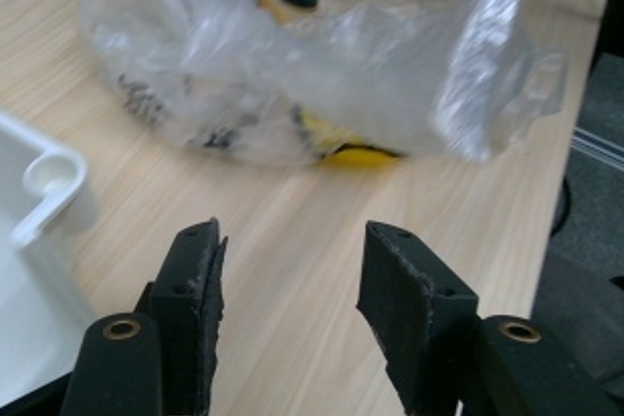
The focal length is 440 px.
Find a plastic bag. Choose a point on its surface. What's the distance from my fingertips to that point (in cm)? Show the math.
Where the fingertips would meet: at (292, 259), depth ≈ 11.4 cm
Plastic bag: at (410, 71), depth ≈ 23.0 cm
Ahead = object depth − fingertip depth = 23.0 − 11.4 = 11.6 cm
Right of the fingertips ≈ 7.3 cm
Down from the fingertips ≈ -9.1 cm
Total distance = √(ahead² + right² + down²) = √(11.6² + 7.3² + (-9.1)²) = 16.5 cm
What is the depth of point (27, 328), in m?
0.194
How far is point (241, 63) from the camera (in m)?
0.217
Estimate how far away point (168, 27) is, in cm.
23.9
